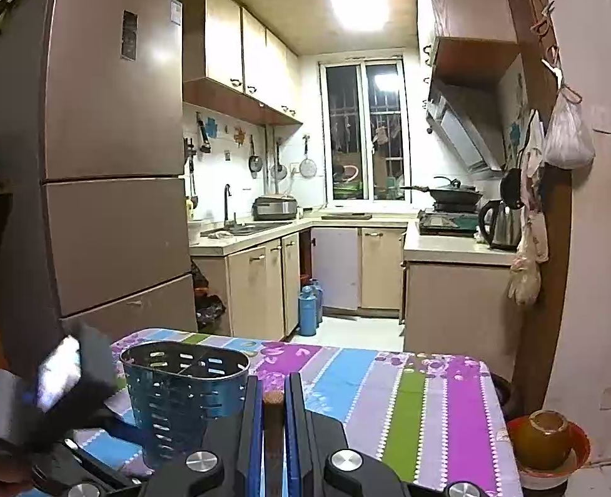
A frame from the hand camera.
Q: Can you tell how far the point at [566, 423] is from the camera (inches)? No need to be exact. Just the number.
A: 37
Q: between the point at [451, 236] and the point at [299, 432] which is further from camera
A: point at [451, 236]
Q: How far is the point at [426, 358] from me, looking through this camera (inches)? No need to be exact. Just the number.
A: 27
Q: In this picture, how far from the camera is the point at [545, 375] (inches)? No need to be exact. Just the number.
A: 45
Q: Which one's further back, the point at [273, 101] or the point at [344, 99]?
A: point at [344, 99]
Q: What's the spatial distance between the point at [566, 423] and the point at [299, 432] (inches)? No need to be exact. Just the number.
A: 52
